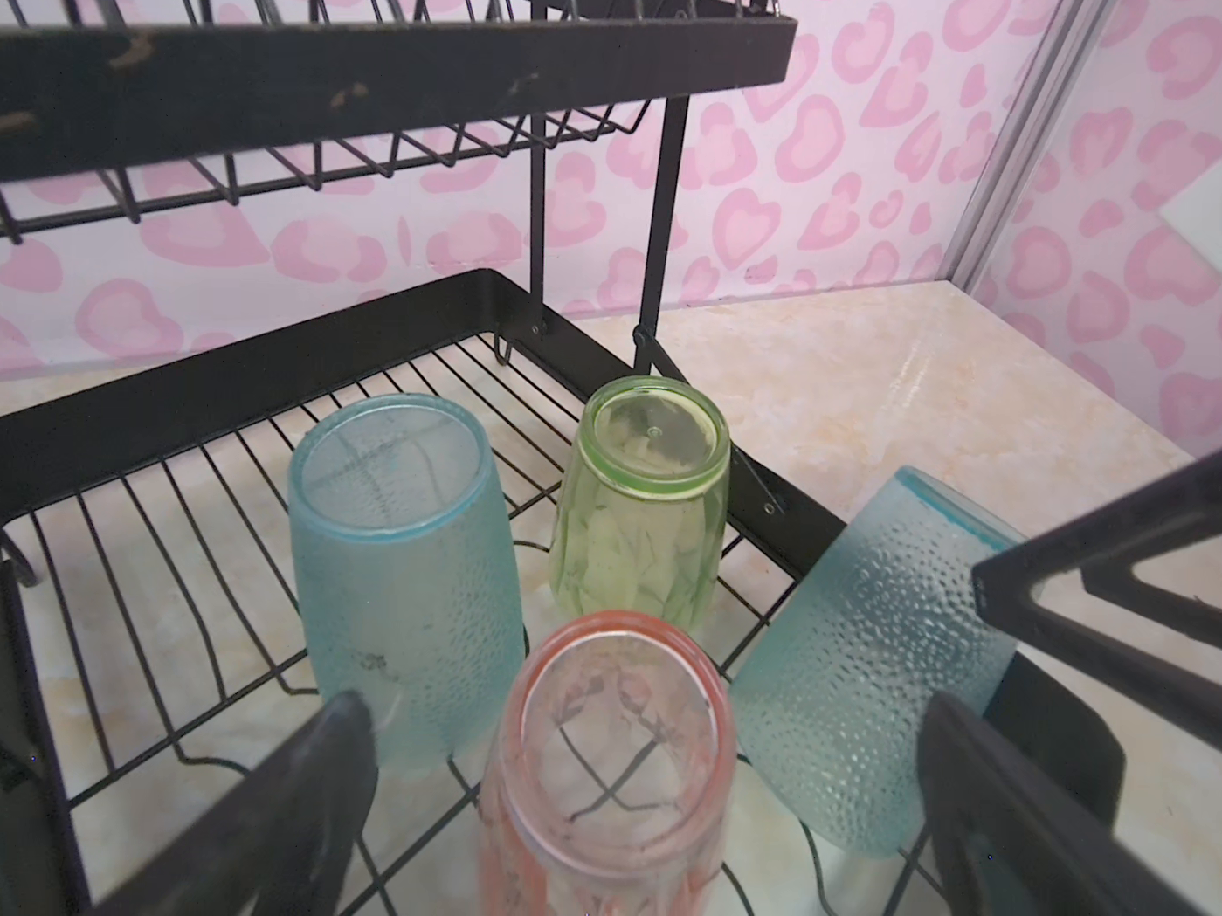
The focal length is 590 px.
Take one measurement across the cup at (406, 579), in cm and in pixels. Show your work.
True span ≈ 13.1 cm
Edges: (376, 397), (437, 764)
Apparent span = sqrt((437 - 376)^2 + (764 - 397)^2) = 372 px
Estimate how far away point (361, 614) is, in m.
0.17
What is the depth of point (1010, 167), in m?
0.61
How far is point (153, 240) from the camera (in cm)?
39.3
